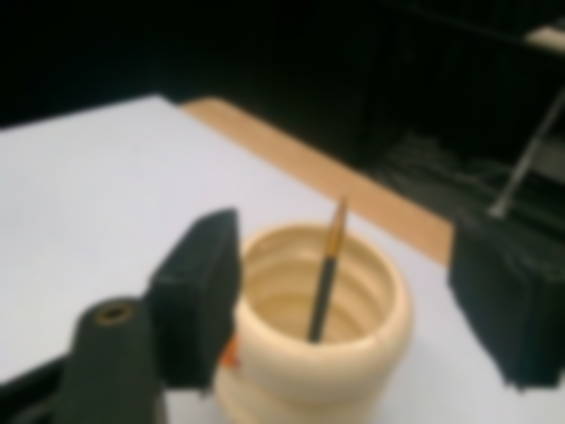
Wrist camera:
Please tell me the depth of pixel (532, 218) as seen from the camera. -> 1.65 m
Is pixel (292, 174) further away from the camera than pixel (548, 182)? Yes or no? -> no
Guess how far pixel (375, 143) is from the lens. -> 1.72 m
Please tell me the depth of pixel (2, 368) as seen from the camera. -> 0.24 m
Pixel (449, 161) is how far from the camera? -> 1.98 m
